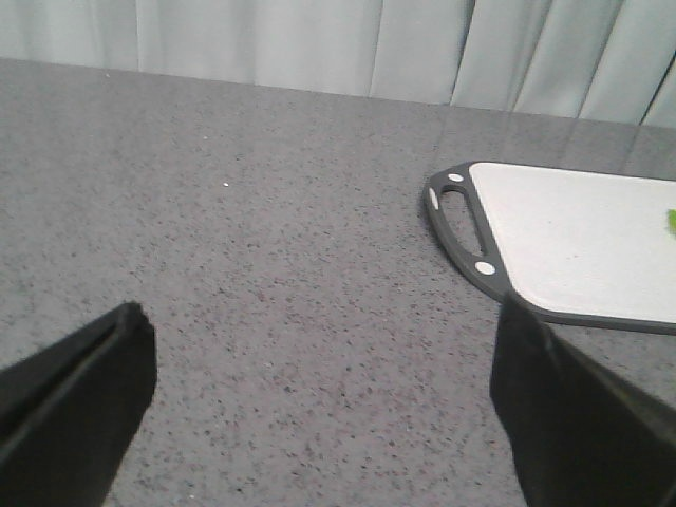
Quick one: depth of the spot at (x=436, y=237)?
~45.6 centimeters
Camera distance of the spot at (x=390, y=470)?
~27.4 centimeters
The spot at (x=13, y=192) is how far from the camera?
~44.0 centimeters
